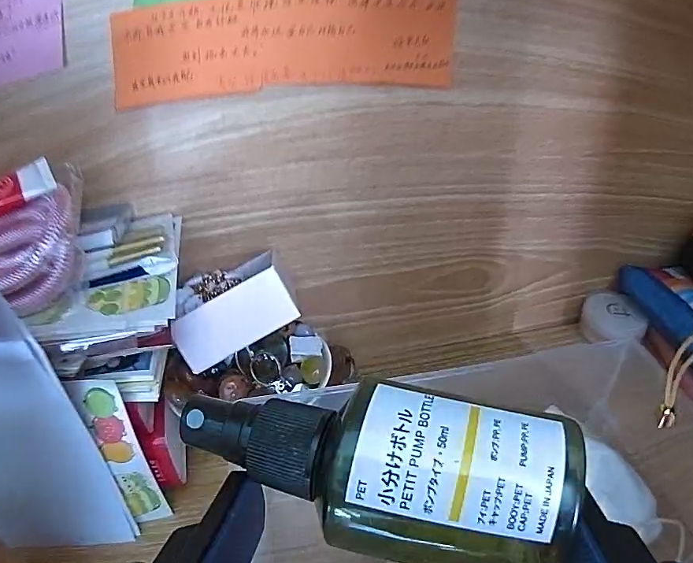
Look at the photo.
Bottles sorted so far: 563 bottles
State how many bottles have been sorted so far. 563 bottles
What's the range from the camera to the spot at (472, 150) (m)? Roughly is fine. About 0.32 metres.
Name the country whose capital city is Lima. Lima is the capital of Peru.
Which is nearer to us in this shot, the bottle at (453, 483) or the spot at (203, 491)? The bottle at (453, 483).
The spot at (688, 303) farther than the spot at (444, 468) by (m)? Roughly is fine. About 0.25 metres.
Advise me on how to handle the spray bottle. Grip its body gently, avoiding the nozzle.
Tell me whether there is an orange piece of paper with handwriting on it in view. Yes, there is.
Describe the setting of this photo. It is a cluttered desk or shelf with a light wood-grain back panel and surface.
